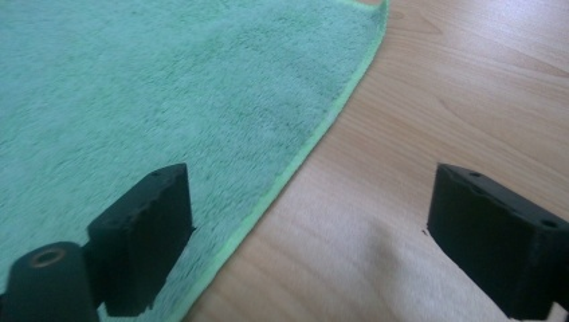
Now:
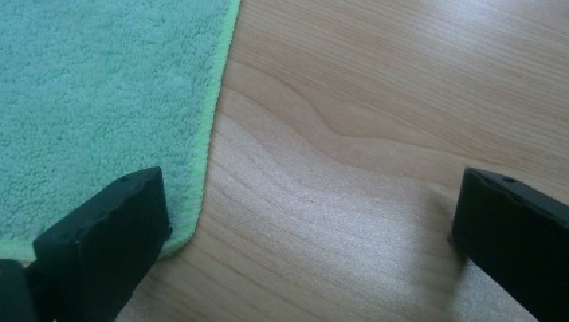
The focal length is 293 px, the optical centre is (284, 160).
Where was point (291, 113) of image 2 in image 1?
[354, 295]
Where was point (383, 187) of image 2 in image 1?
out of view
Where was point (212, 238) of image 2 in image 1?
out of view
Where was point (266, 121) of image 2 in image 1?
[330, 303]
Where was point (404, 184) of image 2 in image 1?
out of view
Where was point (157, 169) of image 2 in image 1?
on the gripper
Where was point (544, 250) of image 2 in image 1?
on the gripper
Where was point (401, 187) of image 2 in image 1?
out of view
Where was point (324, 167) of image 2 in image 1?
out of view
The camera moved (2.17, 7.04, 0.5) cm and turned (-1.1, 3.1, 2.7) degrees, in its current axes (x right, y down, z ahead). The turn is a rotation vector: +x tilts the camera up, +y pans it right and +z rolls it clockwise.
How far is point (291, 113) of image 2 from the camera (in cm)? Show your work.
Same point in image 1: (354, 295)
Lens distortion: small
With the camera's turn undone = (354, 295) rotated by (1.1, -3.1, -2.7) degrees = (343, 284)
Shift in y = 284 - 113 = 171 px
Pixels from centre = 284 - 160 = 124 px
Depth = (focal length * move down - pixels from centre * move ahead) / shift = (293 * 7.04 - 124 * 0.5) / 171 = (2062.72 - 62) / 171 = 2000.72 / 171 = 11.7 cm
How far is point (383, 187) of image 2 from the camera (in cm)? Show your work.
Same point in image 1: out of view, so can't triangulate
Depth: about 10.4 cm
